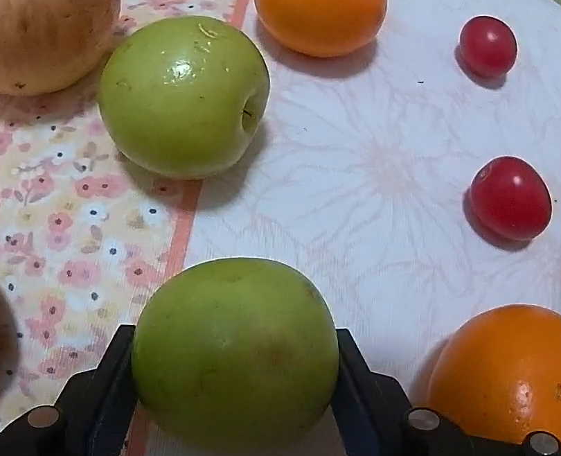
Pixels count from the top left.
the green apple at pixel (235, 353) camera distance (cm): 8.2
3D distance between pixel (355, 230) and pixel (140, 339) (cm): 8.6
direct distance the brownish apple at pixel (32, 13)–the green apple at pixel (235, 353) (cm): 12.3
